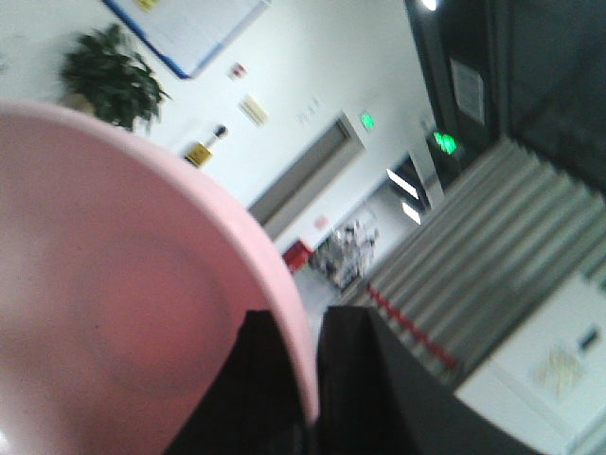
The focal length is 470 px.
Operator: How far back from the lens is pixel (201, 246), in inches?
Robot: ~5.5 in
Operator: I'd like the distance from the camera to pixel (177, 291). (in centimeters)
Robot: ~14.7 cm
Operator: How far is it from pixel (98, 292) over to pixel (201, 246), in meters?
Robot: ~0.039 m
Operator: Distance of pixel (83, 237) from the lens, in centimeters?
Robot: ~14.2 cm
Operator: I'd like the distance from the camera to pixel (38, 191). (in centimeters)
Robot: ~12.8 cm
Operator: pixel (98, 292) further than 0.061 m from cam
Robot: Yes
